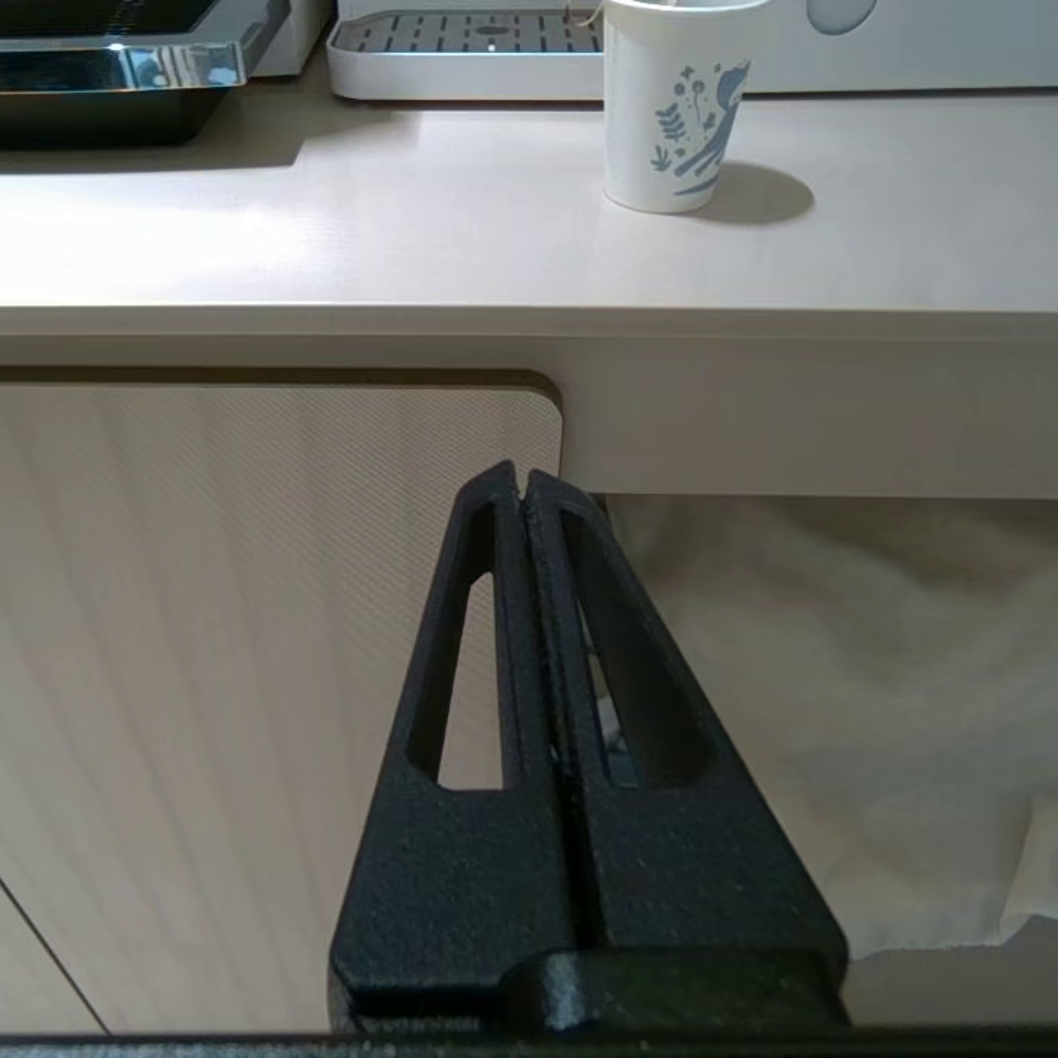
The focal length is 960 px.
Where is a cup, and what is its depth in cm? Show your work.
Location: (676, 63)
Edge pixels: (604, 106), (738, 106)
Size in pixels = 738 - 604 = 134 px
Actual size ≈ 5.8 cm
Distance = focal length * actual size / size in pixels = 960 * 5.8 / 134 = 41.6 cm
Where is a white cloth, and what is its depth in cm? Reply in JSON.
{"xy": [1042, 692], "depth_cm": 69.7}
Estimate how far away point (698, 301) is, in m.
0.391
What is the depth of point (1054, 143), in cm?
51.1
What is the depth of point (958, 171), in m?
0.484
